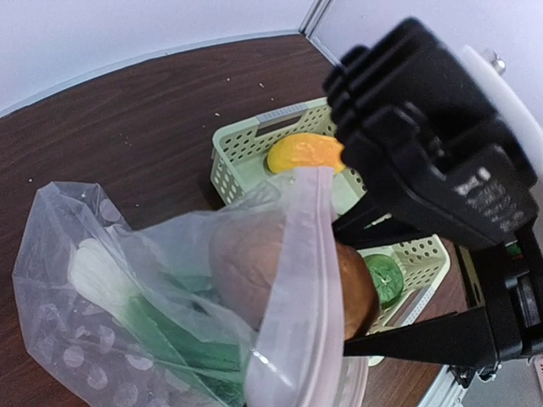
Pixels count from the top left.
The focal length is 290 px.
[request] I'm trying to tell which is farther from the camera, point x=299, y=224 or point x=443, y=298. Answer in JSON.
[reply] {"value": "point x=443, y=298"}
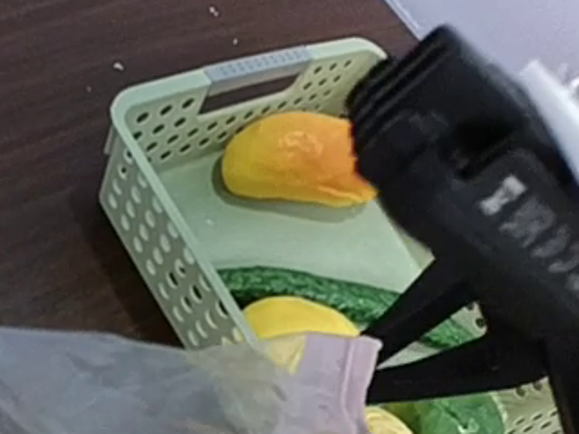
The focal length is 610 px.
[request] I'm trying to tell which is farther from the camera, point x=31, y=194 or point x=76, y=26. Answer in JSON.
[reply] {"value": "point x=76, y=26"}
